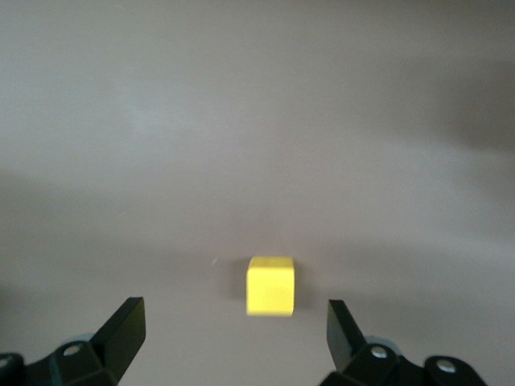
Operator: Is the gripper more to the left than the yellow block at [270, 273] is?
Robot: Yes.
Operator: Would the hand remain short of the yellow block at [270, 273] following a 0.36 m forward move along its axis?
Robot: No.
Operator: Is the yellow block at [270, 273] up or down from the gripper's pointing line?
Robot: Down.
